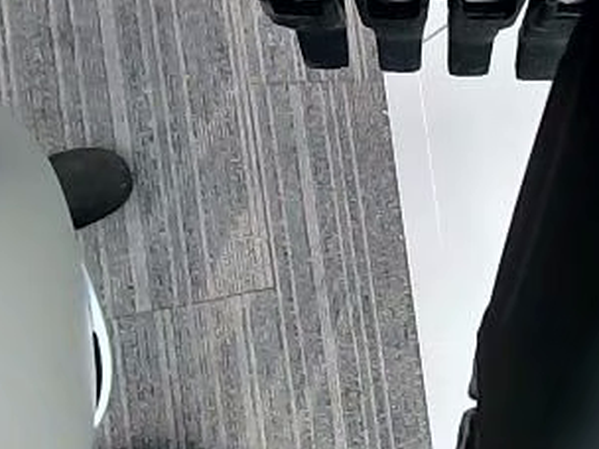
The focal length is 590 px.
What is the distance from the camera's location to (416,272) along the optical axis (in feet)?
2.094

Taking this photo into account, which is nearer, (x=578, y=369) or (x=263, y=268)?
(x=578, y=369)

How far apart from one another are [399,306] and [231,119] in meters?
0.269

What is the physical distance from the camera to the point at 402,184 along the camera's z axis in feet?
2.104

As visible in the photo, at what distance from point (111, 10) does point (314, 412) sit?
445 millimetres

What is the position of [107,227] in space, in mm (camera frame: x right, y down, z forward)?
(-172, 0, 600)

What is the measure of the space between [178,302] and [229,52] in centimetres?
25.3

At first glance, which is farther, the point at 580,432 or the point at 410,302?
the point at 410,302

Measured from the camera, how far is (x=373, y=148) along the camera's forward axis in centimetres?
65.1

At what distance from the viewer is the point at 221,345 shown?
61.9 cm

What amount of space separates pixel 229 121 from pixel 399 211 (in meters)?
0.206

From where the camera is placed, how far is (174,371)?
24.06 inches

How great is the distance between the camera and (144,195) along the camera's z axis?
23.86 inches

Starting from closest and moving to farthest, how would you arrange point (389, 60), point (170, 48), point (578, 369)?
point (578, 369)
point (389, 60)
point (170, 48)

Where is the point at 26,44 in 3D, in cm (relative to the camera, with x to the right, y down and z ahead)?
(-24.1, -16.6, 58.8)

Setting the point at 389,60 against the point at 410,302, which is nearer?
the point at 389,60

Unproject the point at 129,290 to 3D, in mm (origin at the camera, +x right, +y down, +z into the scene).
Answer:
(-152, 58, 603)

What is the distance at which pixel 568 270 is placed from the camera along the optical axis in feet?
0.146

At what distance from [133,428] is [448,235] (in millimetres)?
338

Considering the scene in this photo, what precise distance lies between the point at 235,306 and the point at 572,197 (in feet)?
1.932

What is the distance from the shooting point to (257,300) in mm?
625

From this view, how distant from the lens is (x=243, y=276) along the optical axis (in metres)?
0.622

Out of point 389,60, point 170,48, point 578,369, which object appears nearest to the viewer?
point 578,369
